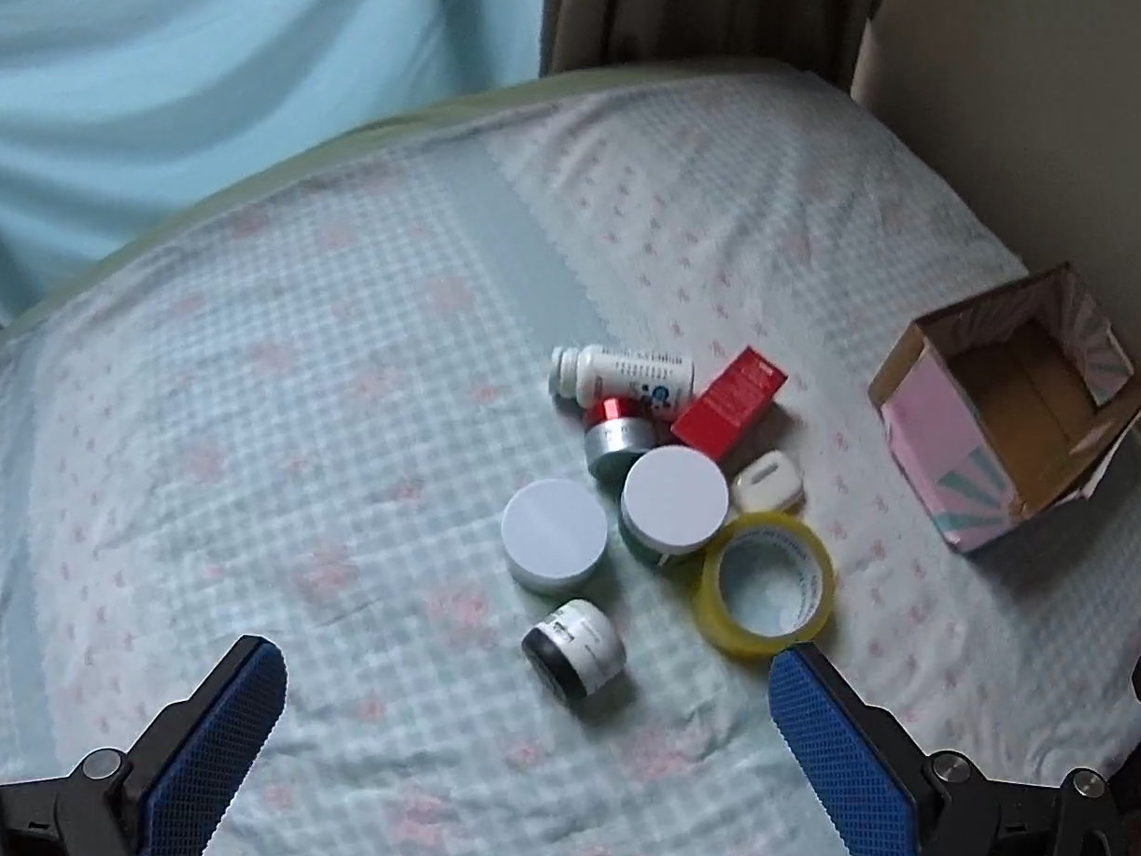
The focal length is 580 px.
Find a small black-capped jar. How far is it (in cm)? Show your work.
Position in the image: (574, 650)
Endpoints: (541, 678), (611, 623)
Span in pixels = sqrt((611 - 541)^2 + (678 - 623)^2) = 89 px
True span ≈ 5.3 cm
Depth = focal length * true span / span in pixels = 580 * 5.3 / 89 = 34.5 cm
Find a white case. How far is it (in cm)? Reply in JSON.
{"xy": [766, 482], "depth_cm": 40.4}
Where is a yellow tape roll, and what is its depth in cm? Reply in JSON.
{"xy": [768, 584], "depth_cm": 38.0}
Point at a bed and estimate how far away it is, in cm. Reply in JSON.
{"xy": [362, 853], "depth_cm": 30.7}
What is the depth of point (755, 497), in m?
0.401
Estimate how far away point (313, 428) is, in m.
0.444
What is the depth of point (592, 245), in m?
0.520
